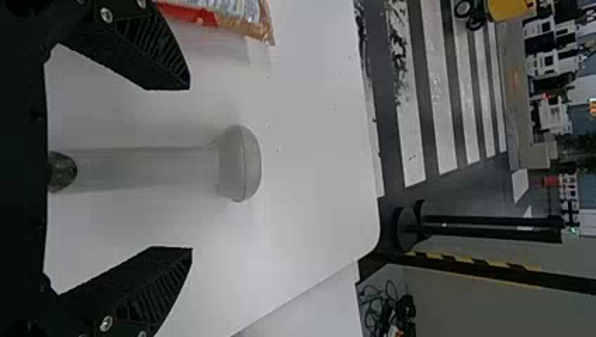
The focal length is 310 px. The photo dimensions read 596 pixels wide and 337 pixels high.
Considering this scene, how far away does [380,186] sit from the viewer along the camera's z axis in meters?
2.039

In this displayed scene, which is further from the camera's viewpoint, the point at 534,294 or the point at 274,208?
the point at 534,294

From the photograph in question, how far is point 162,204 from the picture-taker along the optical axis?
10.41 inches

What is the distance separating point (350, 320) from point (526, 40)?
352.70 inches

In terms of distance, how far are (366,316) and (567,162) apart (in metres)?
12.521

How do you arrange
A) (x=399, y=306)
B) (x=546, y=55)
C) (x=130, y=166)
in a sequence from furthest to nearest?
(x=546, y=55) → (x=399, y=306) → (x=130, y=166)

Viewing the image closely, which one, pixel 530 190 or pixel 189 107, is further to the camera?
pixel 530 190

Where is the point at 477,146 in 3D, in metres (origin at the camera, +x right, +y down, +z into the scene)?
(2.214, -0.261, 3.855)

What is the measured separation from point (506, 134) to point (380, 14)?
4.390 meters

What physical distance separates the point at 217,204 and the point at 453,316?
7.336 ft

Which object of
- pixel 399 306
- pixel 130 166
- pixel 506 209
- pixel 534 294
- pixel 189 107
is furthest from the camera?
pixel 506 209

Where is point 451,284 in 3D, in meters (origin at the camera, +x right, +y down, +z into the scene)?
(0.989, 0.779, 2.012)

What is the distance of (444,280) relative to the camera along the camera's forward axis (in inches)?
80.42

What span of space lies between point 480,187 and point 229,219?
13.959ft

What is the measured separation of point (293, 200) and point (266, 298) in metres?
0.117

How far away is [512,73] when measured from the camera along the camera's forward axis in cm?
590.9

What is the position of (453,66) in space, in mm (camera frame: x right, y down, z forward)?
(1662, -1113, 3352)

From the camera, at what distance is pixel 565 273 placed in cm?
166.4

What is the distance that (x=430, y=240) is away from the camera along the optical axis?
2.269m

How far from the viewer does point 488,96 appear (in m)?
4.492

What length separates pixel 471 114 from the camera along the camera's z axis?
3.765 meters

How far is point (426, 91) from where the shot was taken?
2.736m

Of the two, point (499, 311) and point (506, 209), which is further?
point (506, 209)
